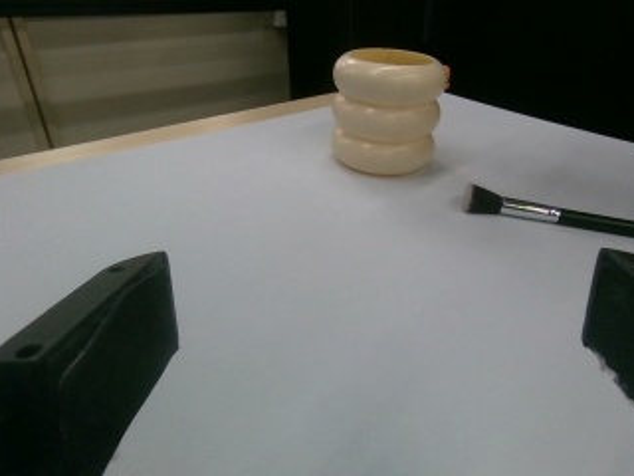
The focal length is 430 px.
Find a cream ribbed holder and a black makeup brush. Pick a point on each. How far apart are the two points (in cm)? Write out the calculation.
Cream ribbed holder: at (391, 82), depth: about 35.5 cm
Black makeup brush: at (484, 203), depth: about 35.2 cm
Gap across the image: about 12.6 cm
Depth gap = 35.5 - 35.2 = 0.3 cm
Distance = sqrt(gap across the image^2 + depth gap^2) = sqrt(12.6^2 + 0.3^2) = 12.6 cm
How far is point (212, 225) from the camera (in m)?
0.319
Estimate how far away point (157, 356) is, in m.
0.083
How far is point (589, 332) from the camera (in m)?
0.088
